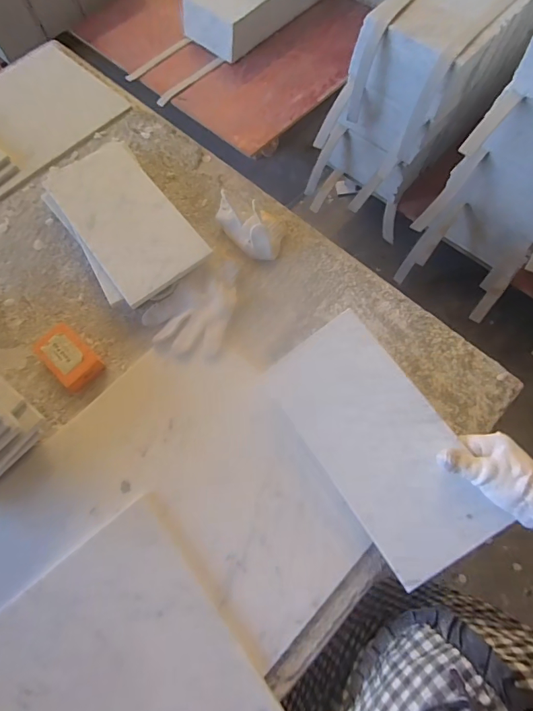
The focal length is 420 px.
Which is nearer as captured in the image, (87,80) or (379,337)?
(379,337)

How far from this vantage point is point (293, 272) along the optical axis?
0.676 meters

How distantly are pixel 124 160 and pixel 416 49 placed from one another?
34.88 inches

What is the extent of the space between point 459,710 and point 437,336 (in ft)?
1.418

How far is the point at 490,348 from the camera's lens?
147.3 cm

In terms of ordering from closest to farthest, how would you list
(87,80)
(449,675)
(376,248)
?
(449,675) → (87,80) → (376,248)

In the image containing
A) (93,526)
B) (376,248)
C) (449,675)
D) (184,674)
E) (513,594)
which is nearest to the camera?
(449,675)

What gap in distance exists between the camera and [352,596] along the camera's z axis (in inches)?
20.93

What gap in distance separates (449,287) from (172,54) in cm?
151.6

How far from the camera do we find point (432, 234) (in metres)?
1.344

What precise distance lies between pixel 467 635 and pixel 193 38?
210.8 cm

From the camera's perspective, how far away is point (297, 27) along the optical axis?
1.807 metres

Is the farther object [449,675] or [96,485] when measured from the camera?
[96,485]

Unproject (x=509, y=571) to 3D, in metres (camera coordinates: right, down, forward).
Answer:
(0.702, 0.618, 1.268)

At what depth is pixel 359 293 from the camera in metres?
0.666

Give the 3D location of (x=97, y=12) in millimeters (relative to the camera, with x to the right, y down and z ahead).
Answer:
(-823, -1680, 1937)

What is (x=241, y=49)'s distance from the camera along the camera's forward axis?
1694 millimetres

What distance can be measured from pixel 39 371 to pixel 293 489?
1.372 feet

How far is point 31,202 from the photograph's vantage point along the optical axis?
2.416 ft

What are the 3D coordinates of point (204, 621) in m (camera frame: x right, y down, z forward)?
(-0.074, 0.310, 0.516)

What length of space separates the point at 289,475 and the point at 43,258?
21.31 inches

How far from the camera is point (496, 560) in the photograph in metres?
1.284

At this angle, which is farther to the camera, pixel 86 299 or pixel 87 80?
pixel 87 80
